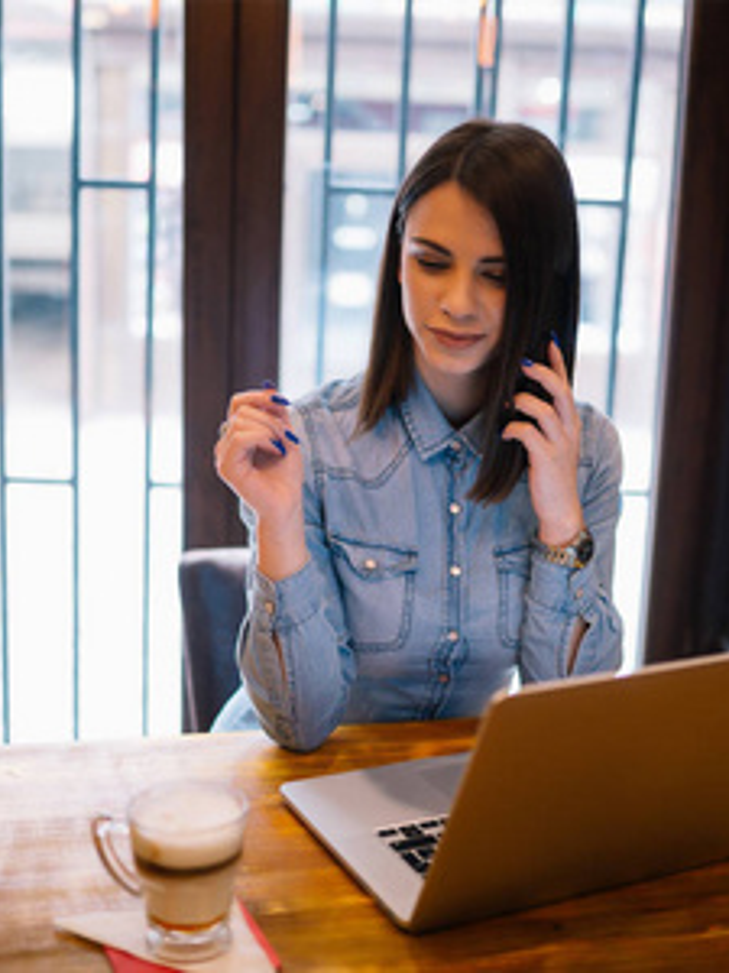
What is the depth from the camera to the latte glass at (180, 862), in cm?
82.6
